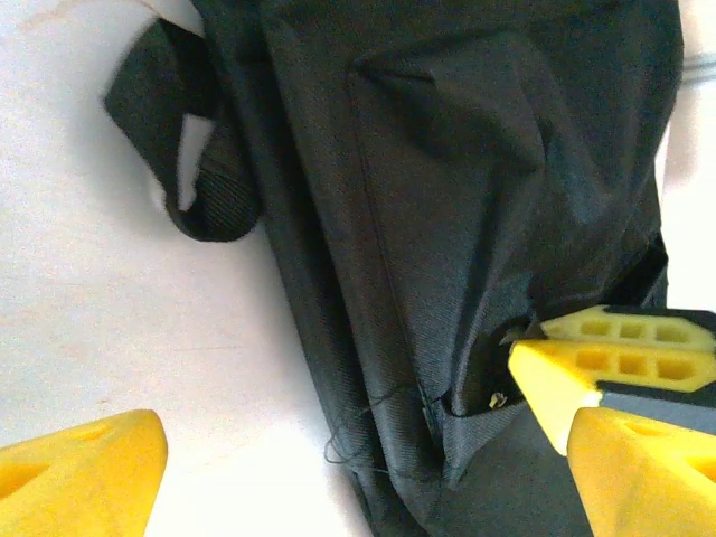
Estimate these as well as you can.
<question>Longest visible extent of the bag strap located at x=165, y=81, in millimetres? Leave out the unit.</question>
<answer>62</answer>
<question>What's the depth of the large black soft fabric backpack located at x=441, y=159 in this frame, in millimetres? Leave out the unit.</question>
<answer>162</answer>
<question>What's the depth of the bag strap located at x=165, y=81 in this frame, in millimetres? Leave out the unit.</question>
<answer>124</answer>
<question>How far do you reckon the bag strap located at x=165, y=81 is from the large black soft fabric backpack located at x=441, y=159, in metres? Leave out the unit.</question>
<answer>0.095</answer>
